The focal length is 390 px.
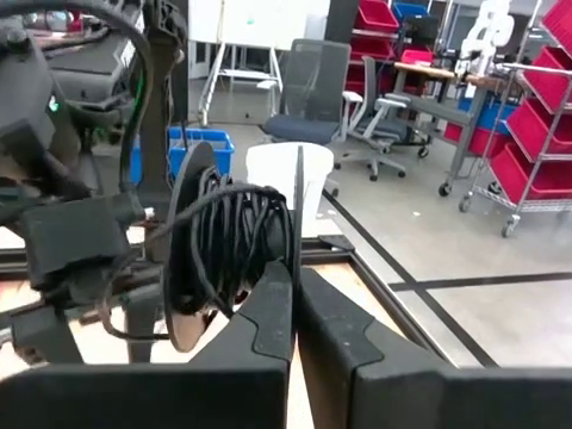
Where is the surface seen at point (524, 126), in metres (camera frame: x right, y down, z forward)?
(1.635, -0.602, 2.761)

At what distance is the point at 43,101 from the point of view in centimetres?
19.7

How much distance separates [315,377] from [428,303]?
2.075 m

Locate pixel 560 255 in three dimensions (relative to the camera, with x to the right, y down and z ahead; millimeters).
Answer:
(1801, 272, 2657)

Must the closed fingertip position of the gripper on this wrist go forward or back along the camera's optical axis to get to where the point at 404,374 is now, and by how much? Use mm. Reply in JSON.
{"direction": "back", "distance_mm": 63}

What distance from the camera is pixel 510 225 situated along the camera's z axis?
9.177ft

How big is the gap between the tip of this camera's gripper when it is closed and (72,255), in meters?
0.160

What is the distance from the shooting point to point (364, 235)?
2542 mm

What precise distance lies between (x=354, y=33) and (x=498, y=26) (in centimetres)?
164.7

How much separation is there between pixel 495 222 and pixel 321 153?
1811 mm

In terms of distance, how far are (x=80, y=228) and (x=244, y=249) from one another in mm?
134

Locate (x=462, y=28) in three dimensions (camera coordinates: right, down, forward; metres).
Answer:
(2.049, -2.172, 4.626)

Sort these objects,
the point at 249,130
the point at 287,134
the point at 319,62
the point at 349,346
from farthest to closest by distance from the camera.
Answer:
the point at 249,130 → the point at 319,62 → the point at 287,134 → the point at 349,346

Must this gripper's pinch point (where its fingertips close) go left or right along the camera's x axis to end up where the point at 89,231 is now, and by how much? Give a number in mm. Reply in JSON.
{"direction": "left", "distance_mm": 117}

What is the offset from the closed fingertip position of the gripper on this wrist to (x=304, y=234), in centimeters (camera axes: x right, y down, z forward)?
(3.5, 2.3, 72.1)

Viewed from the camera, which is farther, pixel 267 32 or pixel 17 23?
pixel 267 32

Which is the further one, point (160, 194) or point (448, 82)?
point (448, 82)

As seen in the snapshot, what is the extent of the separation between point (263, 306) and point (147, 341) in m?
0.197

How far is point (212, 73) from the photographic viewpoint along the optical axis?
15.036 feet

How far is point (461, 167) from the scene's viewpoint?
11.863ft

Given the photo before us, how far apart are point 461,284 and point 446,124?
7.532 feet

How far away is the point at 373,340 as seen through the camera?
0.067 meters

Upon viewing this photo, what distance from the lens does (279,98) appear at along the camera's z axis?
10.983 feet

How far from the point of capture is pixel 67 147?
0.733ft

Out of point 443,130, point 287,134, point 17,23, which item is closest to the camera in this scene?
point 17,23

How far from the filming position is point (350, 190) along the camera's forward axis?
127.65 inches

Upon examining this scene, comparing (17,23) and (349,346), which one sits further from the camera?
(17,23)
